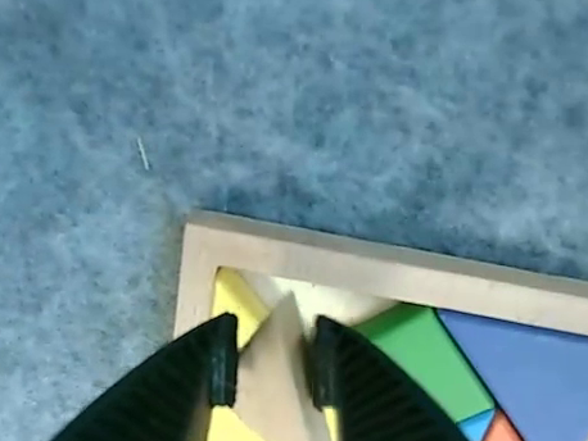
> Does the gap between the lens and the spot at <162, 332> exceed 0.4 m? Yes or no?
no
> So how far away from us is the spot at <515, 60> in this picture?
around 12.0 cm
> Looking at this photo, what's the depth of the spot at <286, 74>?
around 12.4 cm
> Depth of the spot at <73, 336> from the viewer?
around 16.0 cm
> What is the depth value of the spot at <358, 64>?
around 12.2 cm
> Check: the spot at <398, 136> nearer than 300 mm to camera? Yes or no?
yes
